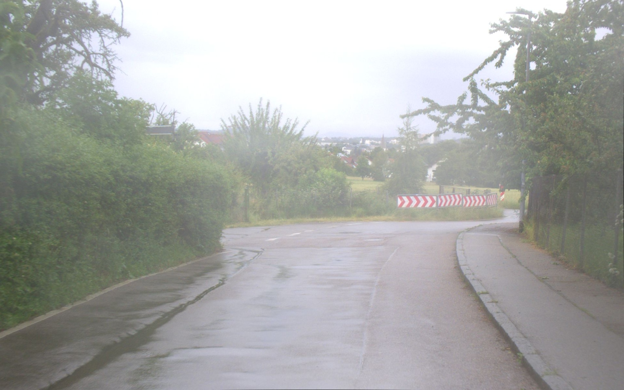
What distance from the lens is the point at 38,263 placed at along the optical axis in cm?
1115

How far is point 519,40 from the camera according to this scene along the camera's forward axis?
32.9 meters

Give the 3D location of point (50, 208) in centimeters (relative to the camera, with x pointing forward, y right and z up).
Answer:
(1148, -267, -17)

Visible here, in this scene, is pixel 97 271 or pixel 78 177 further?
pixel 97 271

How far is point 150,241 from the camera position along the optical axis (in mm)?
17077

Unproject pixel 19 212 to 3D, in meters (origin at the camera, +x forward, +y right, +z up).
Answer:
(10.56, -2.76, -0.20)

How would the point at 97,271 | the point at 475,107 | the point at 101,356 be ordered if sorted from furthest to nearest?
the point at 475,107
the point at 97,271
the point at 101,356

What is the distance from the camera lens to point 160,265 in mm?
17540

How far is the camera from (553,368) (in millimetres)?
8312

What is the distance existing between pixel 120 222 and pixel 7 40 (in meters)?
6.21

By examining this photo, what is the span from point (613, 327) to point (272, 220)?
3663 centimetres

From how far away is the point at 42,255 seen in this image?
37.4 ft

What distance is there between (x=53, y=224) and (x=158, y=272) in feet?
18.2

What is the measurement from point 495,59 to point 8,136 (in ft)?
81.6

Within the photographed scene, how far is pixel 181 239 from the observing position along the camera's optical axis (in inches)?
782

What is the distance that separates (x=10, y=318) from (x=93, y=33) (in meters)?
10.2

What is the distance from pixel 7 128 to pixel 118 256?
20.9 ft

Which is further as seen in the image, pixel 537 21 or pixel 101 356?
pixel 537 21

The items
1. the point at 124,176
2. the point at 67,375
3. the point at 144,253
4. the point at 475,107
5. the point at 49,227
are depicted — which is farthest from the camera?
the point at 475,107

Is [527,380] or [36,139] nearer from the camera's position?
[527,380]

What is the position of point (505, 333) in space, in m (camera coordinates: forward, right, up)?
(10.91, 1.92, -1.39)

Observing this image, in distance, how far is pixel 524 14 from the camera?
30.8 meters

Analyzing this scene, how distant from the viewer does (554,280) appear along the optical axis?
15670mm
